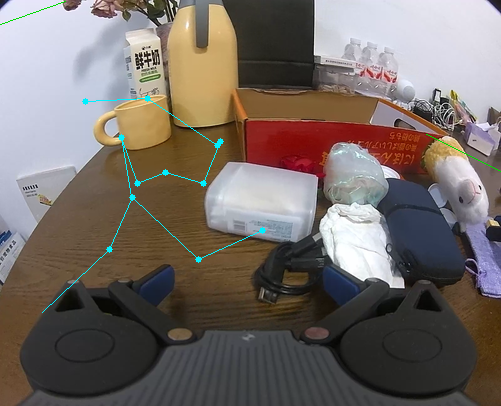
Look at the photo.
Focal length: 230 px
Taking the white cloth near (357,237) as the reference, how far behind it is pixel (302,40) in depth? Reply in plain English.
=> Pixel (302,40) is 284 mm farther back.
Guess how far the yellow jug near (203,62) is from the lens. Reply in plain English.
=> I'd estimate 345 mm.
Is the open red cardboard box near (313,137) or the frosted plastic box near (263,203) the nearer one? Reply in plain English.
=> The frosted plastic box is in front.
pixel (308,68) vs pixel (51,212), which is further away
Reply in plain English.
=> It's pixel (308,68).
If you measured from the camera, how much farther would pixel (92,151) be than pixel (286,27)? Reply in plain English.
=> 249 mm, approximately.
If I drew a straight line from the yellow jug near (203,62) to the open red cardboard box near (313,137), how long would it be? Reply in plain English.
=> My estimate is 255 mm.
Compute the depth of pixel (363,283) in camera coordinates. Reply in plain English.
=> About 97 mm from the camera.
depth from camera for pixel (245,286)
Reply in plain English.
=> It's roughly 157 mm from the lens.
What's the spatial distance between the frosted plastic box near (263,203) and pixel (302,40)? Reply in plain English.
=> Estimated: 488 mm.
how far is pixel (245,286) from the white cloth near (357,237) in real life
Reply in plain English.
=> I get 87 mm.
